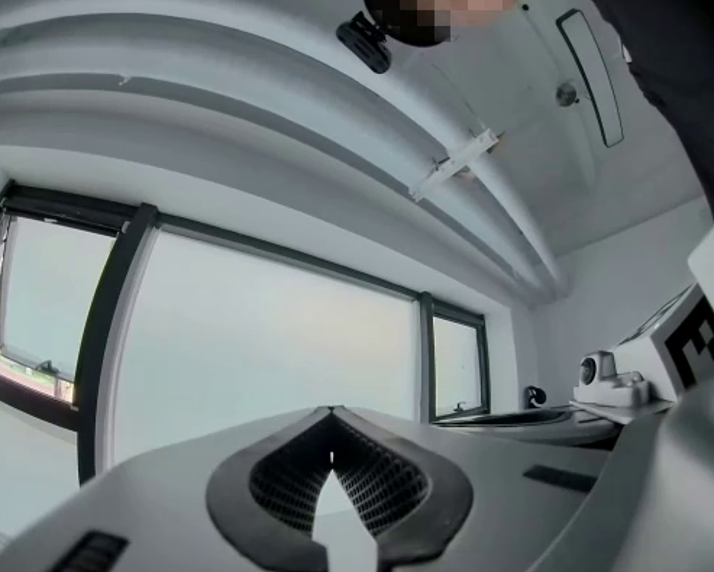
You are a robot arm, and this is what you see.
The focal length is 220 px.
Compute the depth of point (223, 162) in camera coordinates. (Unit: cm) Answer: In this image, the depth of point (223, 162) is roughly 63.7cm.
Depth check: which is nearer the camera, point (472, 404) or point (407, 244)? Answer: Measured from the camera, the closer of point (472, 404) and point (407, 244) is point (407, 244).
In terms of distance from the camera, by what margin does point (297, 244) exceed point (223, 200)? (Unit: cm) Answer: The depth gap between point (223, 200) and the farther point (297, 244) is 28.5cm.
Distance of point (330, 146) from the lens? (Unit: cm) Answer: Along the camera's viewing axis, point (330, 146) is 77.8cm out.
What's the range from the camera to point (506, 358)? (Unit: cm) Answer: From the viewpoint of this photo, point (506, 358) is 163.3cm away.
